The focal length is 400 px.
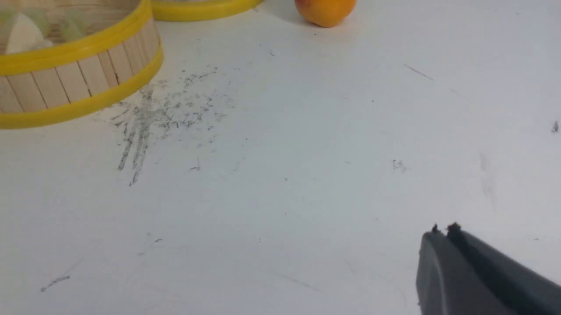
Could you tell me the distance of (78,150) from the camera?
334mm

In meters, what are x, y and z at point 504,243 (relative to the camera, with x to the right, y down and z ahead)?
(0.139, 0.051, 0.258)

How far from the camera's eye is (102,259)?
0.254 m

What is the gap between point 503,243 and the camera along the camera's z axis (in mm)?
258

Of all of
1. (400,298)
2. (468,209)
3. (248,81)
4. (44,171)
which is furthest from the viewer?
(248,81)

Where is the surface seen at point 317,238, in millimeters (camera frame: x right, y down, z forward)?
(19, 49, 263)

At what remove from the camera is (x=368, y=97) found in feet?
1.273

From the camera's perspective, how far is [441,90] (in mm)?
396

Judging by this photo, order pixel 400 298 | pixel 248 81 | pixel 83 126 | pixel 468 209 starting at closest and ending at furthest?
pixel 400 298
pixel 468 209
pixel 83 126
pixel 248 81

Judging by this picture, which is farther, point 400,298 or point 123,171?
point 123,171

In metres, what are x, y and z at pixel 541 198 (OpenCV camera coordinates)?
(0.180, 0.024, 0.286)

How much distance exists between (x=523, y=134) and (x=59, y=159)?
0.388 metres

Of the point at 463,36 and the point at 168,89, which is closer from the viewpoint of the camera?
the point at 168,89

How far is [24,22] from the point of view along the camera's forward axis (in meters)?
0.429

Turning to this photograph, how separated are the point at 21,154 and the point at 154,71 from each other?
0.150m

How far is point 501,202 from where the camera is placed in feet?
0.931

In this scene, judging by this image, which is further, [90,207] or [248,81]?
[248,81]

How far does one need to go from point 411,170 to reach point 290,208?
10.1cm

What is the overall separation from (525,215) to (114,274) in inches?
10.76

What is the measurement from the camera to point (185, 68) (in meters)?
0.436

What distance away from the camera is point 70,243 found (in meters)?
0.264

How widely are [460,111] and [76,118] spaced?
1.162 ft

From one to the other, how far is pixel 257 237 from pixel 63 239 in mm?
129
